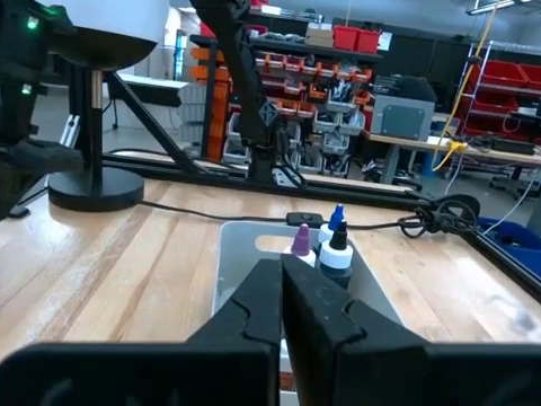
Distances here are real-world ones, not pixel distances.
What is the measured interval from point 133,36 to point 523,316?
611 millimetres

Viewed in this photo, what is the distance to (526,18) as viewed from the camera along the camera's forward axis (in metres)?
4.135

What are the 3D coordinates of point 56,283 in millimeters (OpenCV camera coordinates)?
(-224, 84, 368)

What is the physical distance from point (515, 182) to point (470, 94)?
976 millimetres

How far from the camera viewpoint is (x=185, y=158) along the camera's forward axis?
2.350 ft

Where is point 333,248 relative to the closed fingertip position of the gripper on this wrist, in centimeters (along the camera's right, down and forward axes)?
(5.1, 2.0, 21.3)

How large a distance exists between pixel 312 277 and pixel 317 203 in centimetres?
63.9

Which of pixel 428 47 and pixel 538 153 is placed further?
pixel 428 47

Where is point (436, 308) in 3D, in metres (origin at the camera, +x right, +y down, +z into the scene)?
(0.194, 0.123, 0.442)

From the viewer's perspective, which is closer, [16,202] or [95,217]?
[16,202]

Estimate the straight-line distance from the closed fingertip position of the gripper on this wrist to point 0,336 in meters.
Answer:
0.308

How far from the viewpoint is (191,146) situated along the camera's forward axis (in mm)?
2686

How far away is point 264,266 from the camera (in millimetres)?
96

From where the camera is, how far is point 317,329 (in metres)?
0.070

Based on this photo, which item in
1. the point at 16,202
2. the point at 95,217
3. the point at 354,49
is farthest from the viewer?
the point at 354,49

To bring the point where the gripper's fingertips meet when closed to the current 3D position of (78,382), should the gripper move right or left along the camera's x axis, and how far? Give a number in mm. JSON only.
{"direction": "left", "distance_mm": 22}

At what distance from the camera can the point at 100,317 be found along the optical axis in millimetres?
334

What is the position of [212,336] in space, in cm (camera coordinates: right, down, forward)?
(-1.0, 2.2, 5.9)

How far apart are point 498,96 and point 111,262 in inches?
164.09

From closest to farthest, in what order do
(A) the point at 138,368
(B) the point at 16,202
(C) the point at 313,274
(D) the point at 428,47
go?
(A) the point at 138,368, (C) the point at 313,274, (B) the point at 16,202, (D) the point at 428,47

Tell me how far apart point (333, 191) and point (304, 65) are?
1573 millimetres

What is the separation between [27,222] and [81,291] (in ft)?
0.621

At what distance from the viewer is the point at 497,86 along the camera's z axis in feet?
11.746

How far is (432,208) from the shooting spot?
0.722 m

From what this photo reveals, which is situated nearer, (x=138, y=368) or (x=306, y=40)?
(x=138, y=368)

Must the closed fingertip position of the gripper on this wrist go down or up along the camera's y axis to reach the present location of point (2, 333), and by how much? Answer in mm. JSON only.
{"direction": "down", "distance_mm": 92}

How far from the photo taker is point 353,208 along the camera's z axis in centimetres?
72.2
